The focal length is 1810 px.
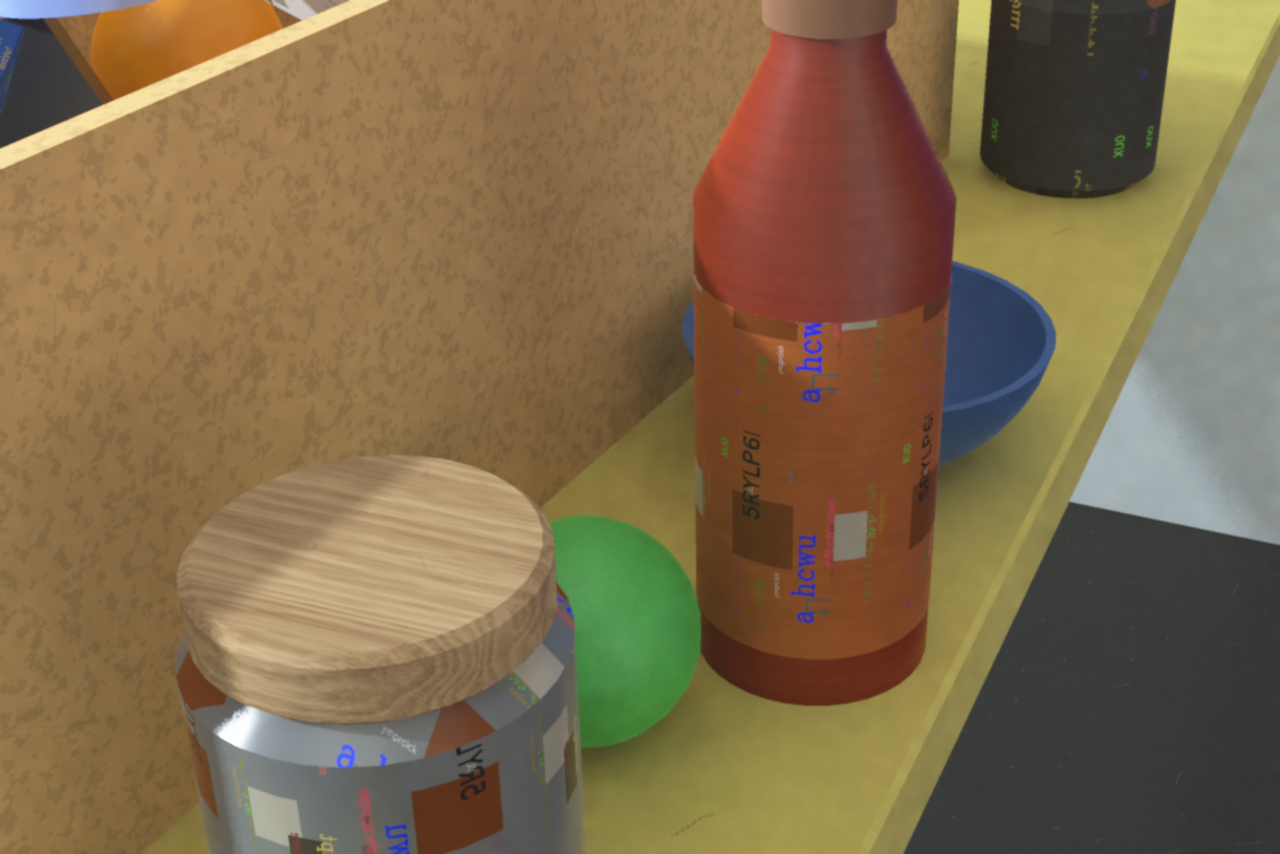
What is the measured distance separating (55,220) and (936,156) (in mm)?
195

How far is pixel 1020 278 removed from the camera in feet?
2.24

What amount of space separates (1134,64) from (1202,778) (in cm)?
117.4

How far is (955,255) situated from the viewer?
70.2cm

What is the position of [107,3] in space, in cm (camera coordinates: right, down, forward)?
(-17.4, -13.8, 59.2)

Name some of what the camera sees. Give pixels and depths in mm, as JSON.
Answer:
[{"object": "bottle", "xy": [820, 365], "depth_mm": 416}]

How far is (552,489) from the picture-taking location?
554mm

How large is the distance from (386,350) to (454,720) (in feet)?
0.57

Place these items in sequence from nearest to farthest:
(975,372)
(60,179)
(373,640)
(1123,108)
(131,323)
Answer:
(373,640)
(60,179)
(131,323)
(975,372)
(1123,108)

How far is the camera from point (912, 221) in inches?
15.98

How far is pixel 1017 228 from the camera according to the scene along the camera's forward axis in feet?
2.37

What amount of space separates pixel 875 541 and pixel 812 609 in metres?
0.02

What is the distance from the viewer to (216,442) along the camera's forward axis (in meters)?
0.41

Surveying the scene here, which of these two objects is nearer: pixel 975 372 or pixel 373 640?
pixel 373 640

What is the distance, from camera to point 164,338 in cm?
38.9

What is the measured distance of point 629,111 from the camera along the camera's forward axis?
540 millimetres

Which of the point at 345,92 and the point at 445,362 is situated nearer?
the point at 345,92

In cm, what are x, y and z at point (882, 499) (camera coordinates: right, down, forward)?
(5.8, 1.7, 43.7)
